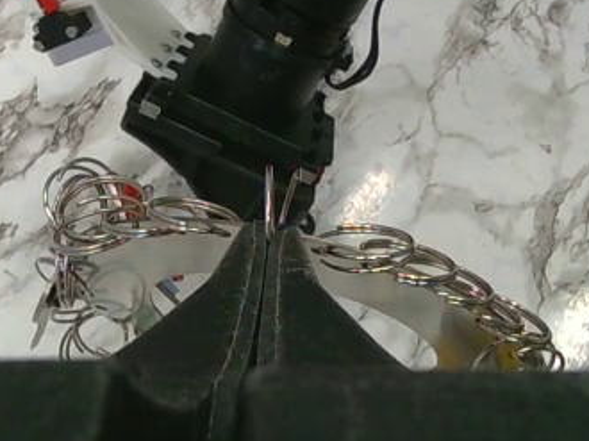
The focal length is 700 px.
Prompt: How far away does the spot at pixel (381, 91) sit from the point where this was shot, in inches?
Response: 19.3 in

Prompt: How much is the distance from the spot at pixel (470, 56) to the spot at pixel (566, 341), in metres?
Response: 0.214 m

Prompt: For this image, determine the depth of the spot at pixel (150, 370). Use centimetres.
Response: 7.7 cm

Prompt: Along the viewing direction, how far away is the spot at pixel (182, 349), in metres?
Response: 0.084 m

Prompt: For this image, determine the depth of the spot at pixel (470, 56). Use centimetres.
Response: 51.0 cm

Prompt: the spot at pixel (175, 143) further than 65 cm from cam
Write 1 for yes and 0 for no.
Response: 0

